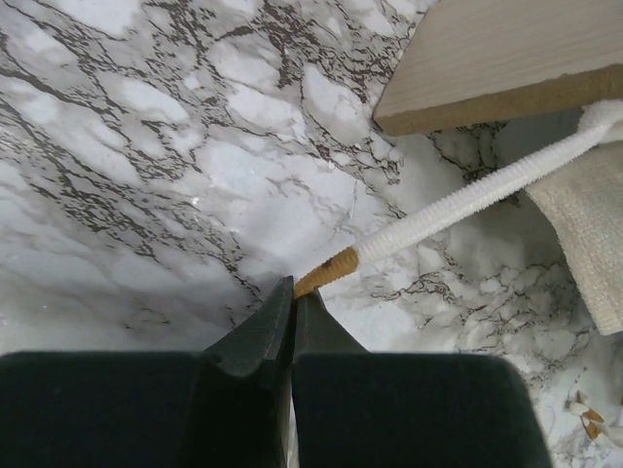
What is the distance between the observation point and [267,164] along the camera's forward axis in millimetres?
145

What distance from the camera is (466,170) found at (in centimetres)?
21.9

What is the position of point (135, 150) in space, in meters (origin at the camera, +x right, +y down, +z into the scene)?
(-0.056, -0.027, 0.118)

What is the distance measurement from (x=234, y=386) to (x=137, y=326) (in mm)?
93

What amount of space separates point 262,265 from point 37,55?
0.305 ft

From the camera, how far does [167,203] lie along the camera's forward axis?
0.409 ft

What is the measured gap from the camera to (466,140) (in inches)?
8.54

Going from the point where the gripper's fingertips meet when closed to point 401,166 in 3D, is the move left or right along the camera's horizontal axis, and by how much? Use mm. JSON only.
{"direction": "right", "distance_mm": 49}

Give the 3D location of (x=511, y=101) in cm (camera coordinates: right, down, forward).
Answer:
(6.6, -4.6, 12.6)

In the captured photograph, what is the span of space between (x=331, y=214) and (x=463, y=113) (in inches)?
2.54

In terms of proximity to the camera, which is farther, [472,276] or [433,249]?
[472,276]

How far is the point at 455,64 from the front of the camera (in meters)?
0.149

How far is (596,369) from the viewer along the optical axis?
1.227ft

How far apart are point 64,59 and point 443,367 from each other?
12.5cm

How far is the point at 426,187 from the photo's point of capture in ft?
0.656

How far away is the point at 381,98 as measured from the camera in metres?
0.176

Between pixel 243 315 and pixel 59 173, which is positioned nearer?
pixel 59 173

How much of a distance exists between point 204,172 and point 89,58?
0.046 meters

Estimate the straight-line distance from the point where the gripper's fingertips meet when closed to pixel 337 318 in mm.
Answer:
33

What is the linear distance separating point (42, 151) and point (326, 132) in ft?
0.327

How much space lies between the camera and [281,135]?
147 millimetres

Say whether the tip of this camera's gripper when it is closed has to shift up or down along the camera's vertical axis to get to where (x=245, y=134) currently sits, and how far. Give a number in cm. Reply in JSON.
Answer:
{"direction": "up", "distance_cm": 5.7}

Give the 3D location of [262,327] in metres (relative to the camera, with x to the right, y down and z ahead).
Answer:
(-0.013, 0.022, 0.095)

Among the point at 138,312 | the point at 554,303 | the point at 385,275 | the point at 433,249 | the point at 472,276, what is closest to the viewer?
the point at 138,312

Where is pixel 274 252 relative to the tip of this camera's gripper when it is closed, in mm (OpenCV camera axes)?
(-9, -14, 1)

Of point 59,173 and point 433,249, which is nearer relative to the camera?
point 59,173

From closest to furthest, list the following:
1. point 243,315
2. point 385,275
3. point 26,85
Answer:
1. point 26,85
2. point 243,315
3. point 385,275
